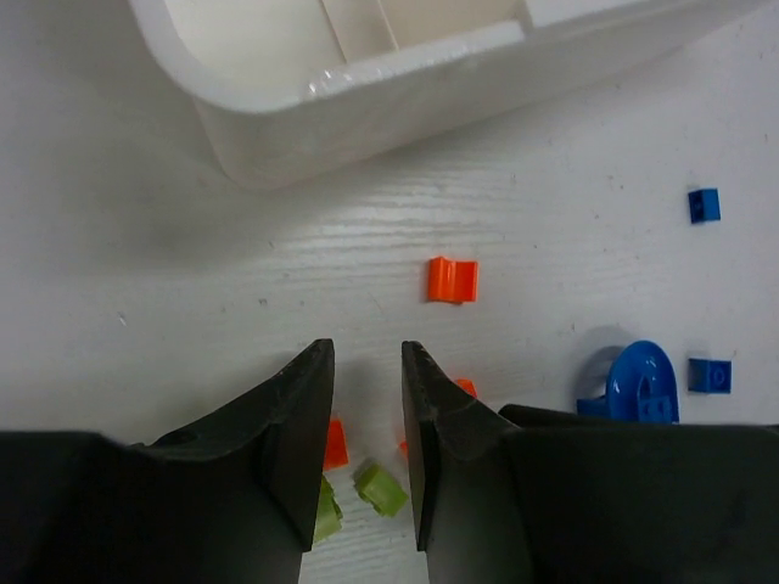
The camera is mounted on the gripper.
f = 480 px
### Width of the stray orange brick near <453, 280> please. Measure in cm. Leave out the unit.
1.8

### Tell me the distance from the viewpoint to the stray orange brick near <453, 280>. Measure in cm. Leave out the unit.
18.2

